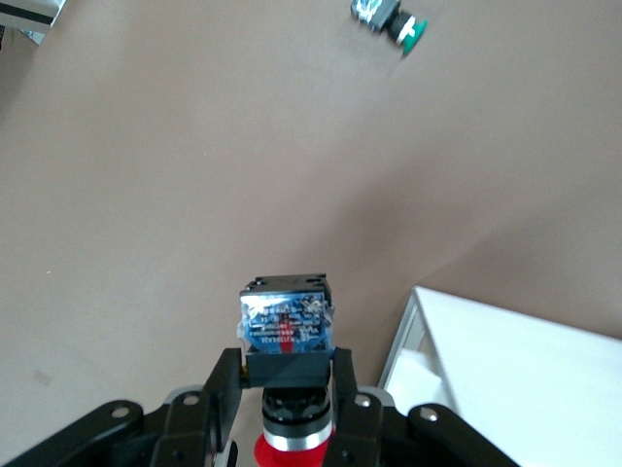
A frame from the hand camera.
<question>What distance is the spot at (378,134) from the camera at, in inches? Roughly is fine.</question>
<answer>It's about 18 in away.</answer>
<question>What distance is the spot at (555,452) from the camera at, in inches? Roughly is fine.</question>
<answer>It's about 11 in away.</answer>
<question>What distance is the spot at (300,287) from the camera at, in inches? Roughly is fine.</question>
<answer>It's about 6 in away.</answer>
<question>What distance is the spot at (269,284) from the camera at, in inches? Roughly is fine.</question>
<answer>It's about 6 in away.</answer>
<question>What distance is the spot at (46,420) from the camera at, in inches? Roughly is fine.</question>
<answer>It's about 27 in away.</answer>
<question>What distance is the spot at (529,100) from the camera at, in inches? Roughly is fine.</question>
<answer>It's about 17 in away.</answer>
